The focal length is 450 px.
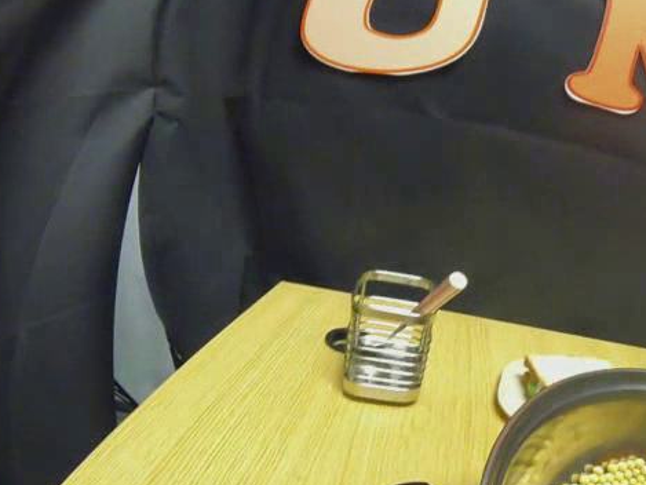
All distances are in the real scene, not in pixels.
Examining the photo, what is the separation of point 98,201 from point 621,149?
771 mm

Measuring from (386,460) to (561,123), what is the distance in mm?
541

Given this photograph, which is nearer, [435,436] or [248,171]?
[435,436]

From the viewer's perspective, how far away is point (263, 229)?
29.22 inches

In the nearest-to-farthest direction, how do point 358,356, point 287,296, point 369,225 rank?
point 358,356 < point 287,296 < point 369,225

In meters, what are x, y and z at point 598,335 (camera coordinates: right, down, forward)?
(0.444, 0.159, 0.597)

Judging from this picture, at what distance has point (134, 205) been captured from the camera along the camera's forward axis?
713mm

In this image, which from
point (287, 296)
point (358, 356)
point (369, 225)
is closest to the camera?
point (358, 356)

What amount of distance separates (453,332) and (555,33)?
504 millimetres

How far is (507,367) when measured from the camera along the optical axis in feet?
1.40

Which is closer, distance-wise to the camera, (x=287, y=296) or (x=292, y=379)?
(x=292, y=379)

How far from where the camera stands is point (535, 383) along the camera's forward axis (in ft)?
1.17

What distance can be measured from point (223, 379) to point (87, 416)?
0.43 m

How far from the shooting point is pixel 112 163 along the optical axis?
633mm

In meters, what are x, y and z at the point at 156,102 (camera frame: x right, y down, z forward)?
(-0.293, -0.276, 0.678)

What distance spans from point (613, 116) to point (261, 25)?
0.56 metres

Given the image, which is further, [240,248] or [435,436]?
[240,248]

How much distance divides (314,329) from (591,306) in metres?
0.44

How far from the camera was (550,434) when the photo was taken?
6.99 inches

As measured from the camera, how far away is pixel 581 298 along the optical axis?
1.944 ft

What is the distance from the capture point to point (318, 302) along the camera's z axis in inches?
22.23

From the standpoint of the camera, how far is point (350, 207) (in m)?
0.68

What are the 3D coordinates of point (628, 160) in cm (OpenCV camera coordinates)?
(42.0, -16.1, 51.7)
